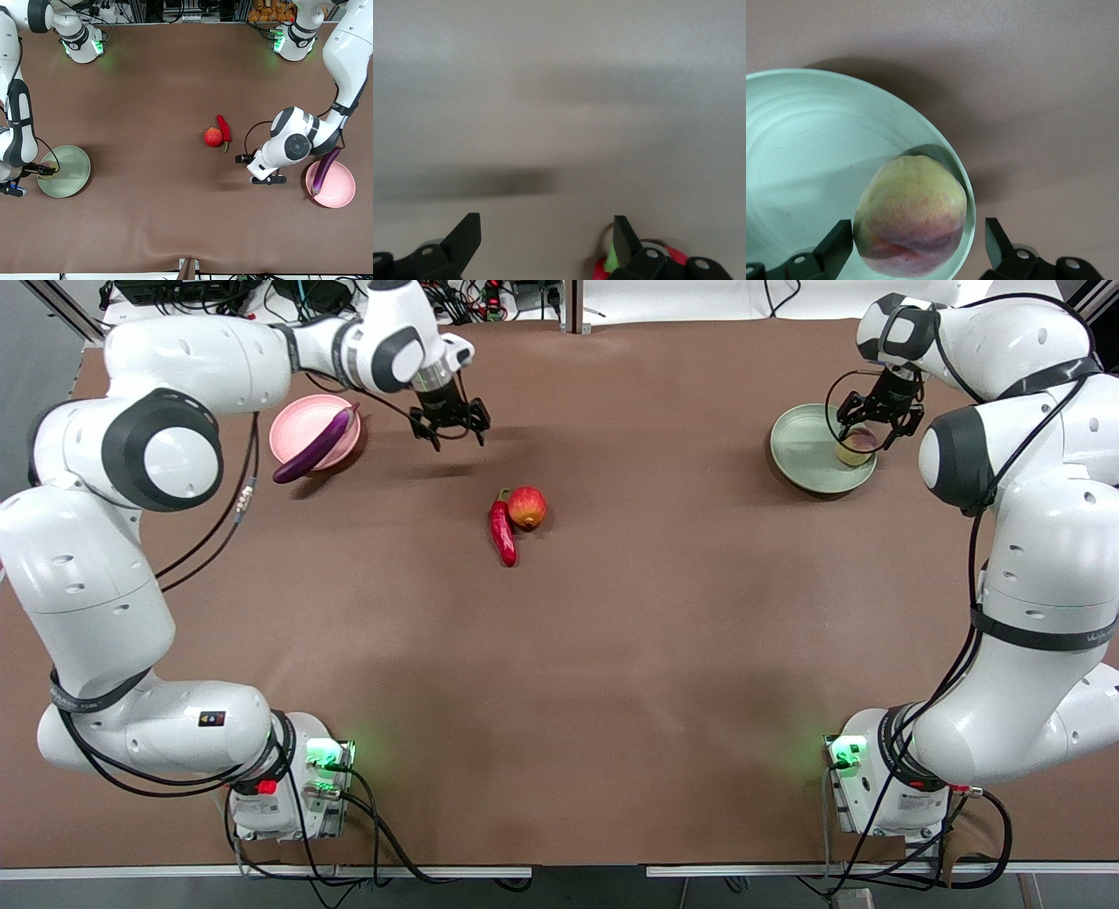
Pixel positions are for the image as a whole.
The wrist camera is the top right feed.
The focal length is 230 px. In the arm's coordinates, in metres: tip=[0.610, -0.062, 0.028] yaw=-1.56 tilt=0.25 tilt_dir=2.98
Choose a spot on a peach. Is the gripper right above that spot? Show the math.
Peach: pixel (911, 216)
Going straight down, the gripper lands at: (918, 222)
Error right in the image: about -0.001 m
Error up in the image: about 0.030 m
Image right, in the arm's axes = (cos(yaw), sin(yaw)) = (cos(-1.56), sin(-1.56)) = (0.011, -1.000)
Image up, in the arm's axes = (-sin(yaw), cos(yaw)) = (1.000, 0.011)
Move = error right * image right + error up * image up = -0.001 * (0.011, -1.000) + 0.030 * (1.000, 0.011) = (0.030, 0.001) m
Goal = tip + move = (0.610, -0.062) + (0.030, 0.001) = (0.640, -0.061) m
Length of the move = sqrt(0.030^2 + 0.001^2) = 0.030 m
Lined up (within 0.02 m)? 0.030 >= 0.02, so no
